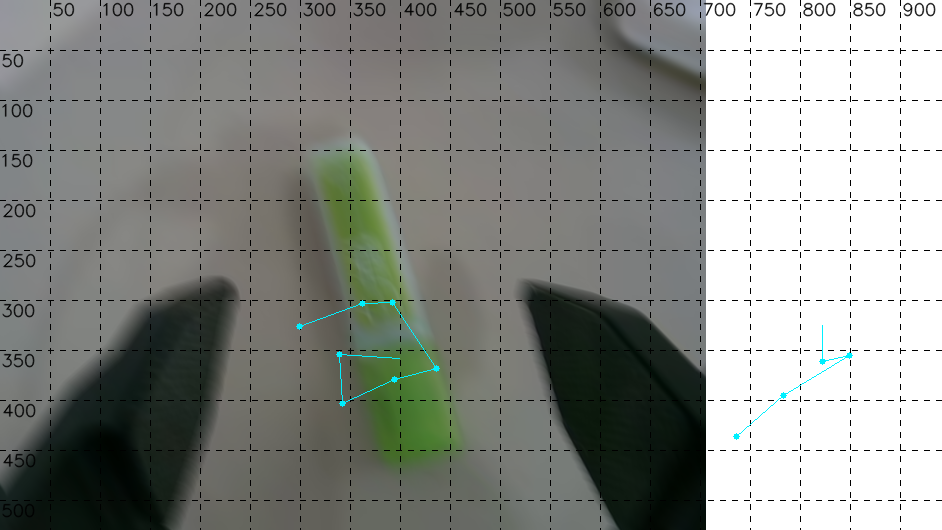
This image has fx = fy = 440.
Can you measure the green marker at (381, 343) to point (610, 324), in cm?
6.4
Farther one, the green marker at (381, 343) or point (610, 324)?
green marker at (381, 343)
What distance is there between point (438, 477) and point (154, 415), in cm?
8.1
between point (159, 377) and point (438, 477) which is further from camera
point (438, 477)
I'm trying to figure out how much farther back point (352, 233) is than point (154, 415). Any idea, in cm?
7.5
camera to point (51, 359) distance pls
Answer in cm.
14.5
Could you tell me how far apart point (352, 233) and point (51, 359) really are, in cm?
11.0
